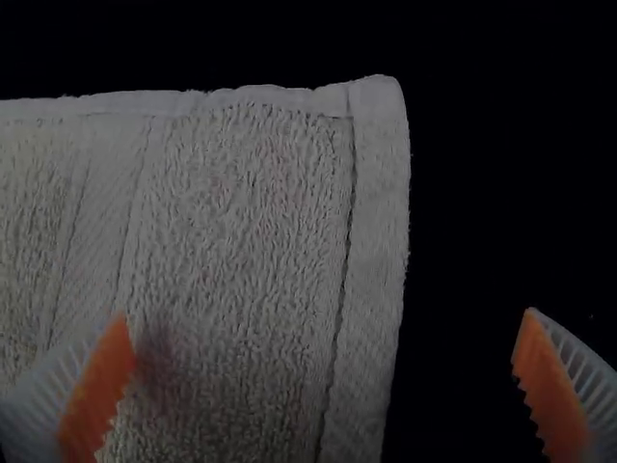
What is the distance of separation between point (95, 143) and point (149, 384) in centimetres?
7.5

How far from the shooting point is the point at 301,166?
140mm

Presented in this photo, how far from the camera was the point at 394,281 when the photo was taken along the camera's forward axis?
12.9 centimetres

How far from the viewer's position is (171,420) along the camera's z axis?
0.396 ft

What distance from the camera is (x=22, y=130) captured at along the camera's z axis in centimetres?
15.0

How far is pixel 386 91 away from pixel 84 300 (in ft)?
0.331

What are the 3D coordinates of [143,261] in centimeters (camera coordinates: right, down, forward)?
(-4.6, 0.5, 13.5)

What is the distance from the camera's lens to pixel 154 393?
0.402 ft

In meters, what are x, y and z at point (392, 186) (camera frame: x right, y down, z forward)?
(0.020, -0.014, 0.135)

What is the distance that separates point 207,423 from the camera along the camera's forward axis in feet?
0.395

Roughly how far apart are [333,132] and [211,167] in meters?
0.034

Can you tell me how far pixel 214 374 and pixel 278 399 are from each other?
1.7cm

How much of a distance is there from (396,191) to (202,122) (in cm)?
5.8

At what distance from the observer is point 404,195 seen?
0.134 metres

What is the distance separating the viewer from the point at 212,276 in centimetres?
13.4

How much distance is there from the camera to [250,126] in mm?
143

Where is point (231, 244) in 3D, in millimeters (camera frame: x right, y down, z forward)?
(-21, 1, 136)

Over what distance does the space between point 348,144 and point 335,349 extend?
5.4cm
